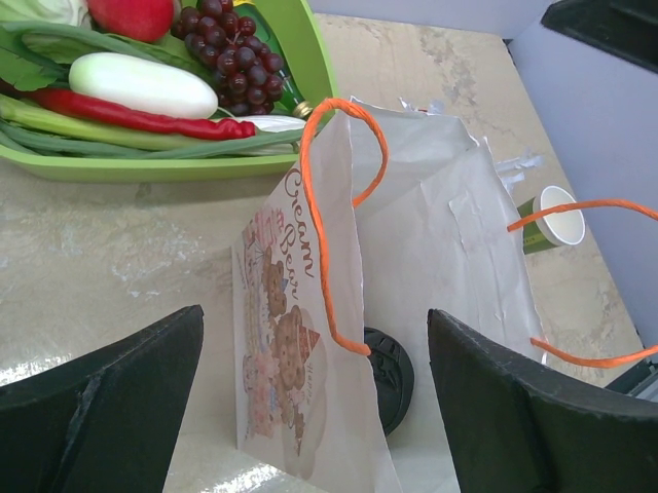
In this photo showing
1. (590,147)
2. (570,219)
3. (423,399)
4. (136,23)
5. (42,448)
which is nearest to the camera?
(42,448)

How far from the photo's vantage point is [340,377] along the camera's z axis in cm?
20.7

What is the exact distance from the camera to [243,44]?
42.3 centimetres

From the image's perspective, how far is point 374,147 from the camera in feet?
0.900

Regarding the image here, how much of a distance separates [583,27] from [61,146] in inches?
16.57

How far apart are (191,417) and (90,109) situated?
0.976 ft

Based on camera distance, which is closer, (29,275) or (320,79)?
(29,275)

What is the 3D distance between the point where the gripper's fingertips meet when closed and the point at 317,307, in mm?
81

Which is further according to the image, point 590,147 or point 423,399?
point 590,147

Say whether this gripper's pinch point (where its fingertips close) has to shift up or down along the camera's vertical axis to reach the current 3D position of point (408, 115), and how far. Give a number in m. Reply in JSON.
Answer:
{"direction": "up", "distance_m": 0.108}

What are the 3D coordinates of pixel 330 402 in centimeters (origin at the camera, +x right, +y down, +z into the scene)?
(-0.3, 8.3, 21.7)

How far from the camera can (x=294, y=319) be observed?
0.260 metres

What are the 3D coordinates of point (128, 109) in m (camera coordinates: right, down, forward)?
(-0.193, -0.131, 0.369)

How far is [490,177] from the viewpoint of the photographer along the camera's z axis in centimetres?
27.3

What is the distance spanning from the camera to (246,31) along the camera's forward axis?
0.432 metres

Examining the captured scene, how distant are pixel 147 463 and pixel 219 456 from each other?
31.7 cm

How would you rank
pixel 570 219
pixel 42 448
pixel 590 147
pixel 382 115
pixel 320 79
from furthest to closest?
pixel 590 147, pixel 570 219, pixel 320 79, pixel 382 115, pixel 42 448

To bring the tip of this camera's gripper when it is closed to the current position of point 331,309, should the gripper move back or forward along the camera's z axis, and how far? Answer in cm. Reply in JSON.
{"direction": "forward", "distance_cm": 6.0}

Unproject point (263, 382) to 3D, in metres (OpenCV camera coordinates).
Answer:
(-0.060, 0.110, 0.331)

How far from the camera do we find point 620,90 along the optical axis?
0.734 metres

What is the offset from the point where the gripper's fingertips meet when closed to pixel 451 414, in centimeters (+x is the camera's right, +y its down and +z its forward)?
(4.2, 2.4, -3.2)

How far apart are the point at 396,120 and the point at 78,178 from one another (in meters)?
0.307

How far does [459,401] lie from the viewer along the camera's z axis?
0.110 m

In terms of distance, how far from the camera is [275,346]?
11.80 inches

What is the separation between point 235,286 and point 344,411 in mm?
251

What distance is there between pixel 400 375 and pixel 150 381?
0.253 metres

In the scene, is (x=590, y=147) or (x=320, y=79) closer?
(x=320, y=79)
